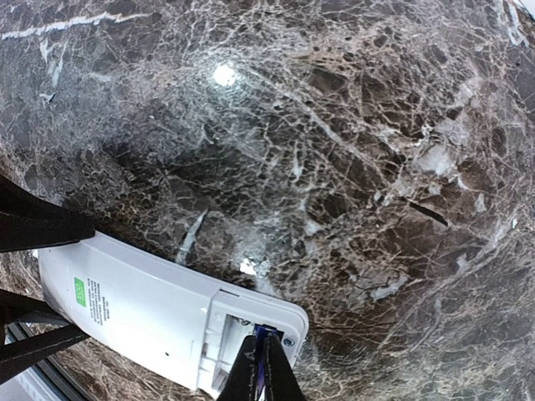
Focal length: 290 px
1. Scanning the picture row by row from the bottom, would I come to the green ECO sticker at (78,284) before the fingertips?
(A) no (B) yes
A
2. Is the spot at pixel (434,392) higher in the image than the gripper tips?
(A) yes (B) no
B
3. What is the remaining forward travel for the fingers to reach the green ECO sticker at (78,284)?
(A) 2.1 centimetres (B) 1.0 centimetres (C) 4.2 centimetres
A
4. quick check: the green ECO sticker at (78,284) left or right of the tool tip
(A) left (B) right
A
